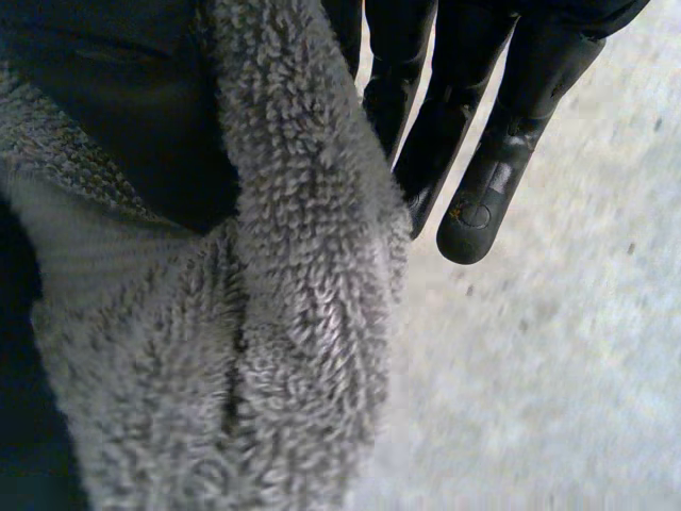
How far does the spot at (548,159) lie from the point of view of this shot in centimetres?
46
Find the depth of the spot at (451,333). [centimetres]
49
What distance separates the spot at (595,252) from the camera in centimetres?
46
Can you tell how far the spot at (593,351) is from the camera in centimetres?
48
Less than 27 cm from the camera: is that where the spot at (453,346) is?
no
Tell me the distance between the spot at (548,159) and the spot at (447,433). [centimetres]
34
What is the Euclidean distance between the spot at (552,441) and the spot at (593,351) in centimetres?
12
Distance of the spot at (447,433) from the lens in centimetres?
51
